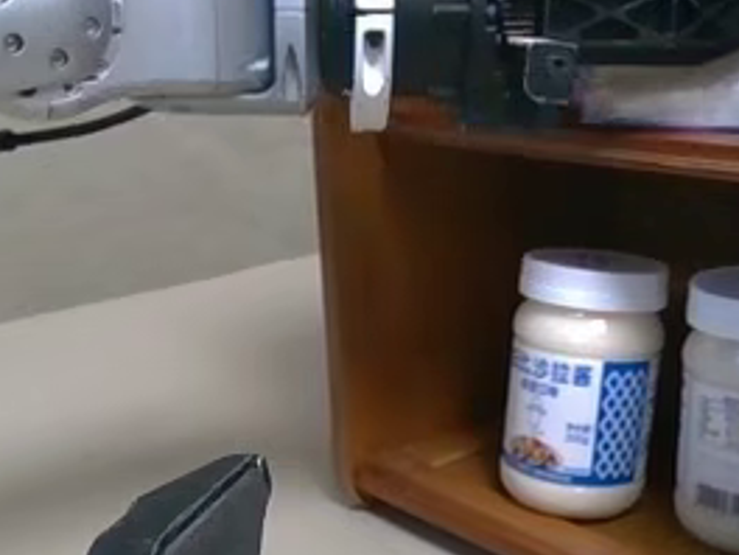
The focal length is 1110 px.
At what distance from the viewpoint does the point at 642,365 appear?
39.1 centimetres

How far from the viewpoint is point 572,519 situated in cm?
40.5

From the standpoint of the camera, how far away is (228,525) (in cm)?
9.8

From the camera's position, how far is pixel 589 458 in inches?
15.41

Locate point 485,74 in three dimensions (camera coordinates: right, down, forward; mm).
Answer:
(34, -58, 321)

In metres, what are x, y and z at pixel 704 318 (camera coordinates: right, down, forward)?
(0.113, 0.014, 0.365)

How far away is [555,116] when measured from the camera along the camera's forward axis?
0.33m

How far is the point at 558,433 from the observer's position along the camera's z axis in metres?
0.39

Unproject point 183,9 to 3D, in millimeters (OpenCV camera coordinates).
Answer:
(-49, -70, 301)

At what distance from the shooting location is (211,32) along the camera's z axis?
1.005ft

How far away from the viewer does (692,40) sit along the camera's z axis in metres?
0.31

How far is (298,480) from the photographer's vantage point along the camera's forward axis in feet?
1.64

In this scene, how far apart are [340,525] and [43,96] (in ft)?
0.76
